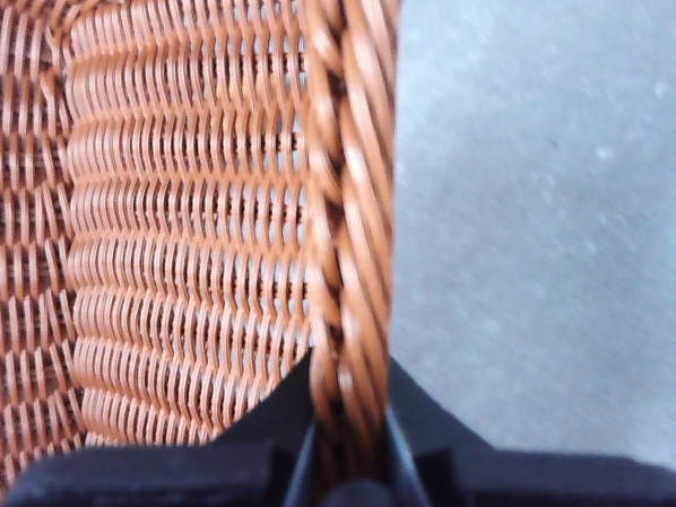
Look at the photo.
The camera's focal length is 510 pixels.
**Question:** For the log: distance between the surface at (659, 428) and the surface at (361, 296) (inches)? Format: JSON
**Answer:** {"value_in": 14.3}

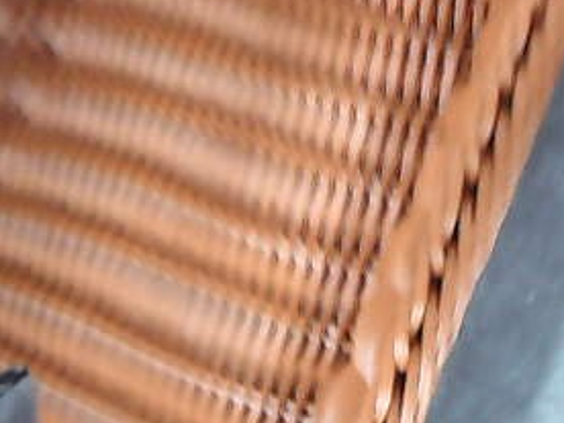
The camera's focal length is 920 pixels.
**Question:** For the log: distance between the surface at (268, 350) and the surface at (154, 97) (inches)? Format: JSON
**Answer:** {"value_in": 3.3}

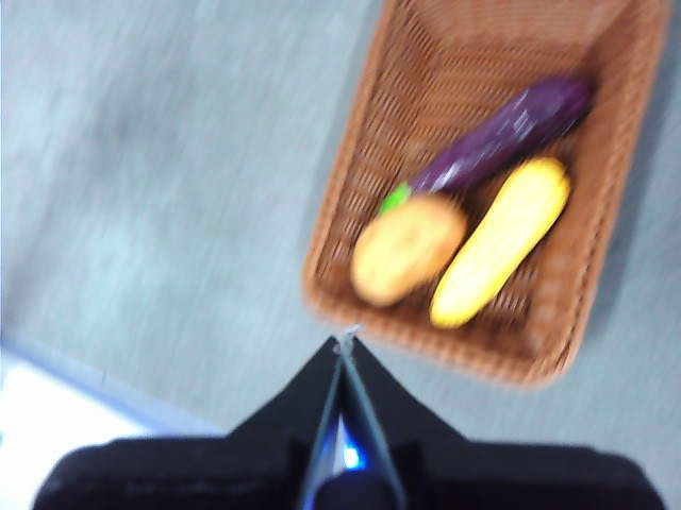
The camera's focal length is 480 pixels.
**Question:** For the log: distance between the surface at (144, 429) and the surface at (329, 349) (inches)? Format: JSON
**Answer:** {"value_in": 16.8}

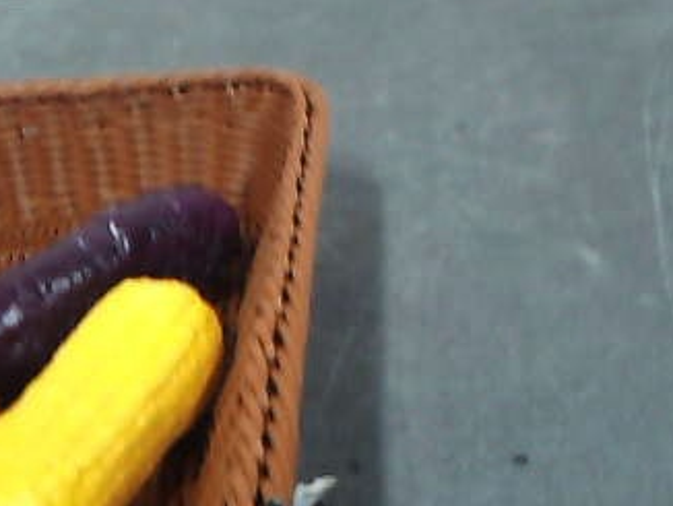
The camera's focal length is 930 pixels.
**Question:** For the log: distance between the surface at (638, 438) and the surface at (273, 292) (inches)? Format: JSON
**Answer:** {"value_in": 5.1}

